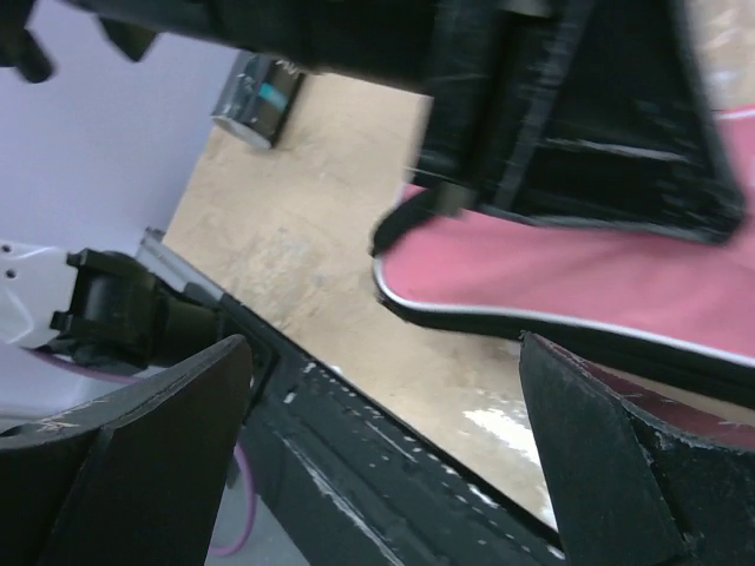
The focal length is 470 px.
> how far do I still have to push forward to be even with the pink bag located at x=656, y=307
1.4 inches
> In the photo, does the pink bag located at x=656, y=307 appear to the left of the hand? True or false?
false
